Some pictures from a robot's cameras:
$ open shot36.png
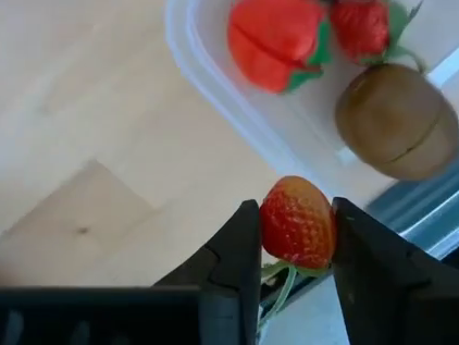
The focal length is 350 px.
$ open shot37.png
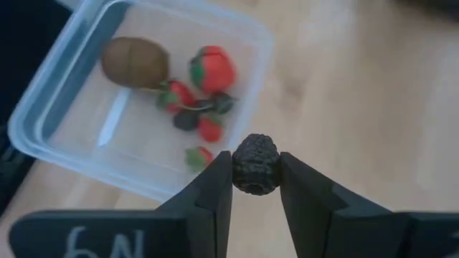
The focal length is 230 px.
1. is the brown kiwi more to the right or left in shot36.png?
right
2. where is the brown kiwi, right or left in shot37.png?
left
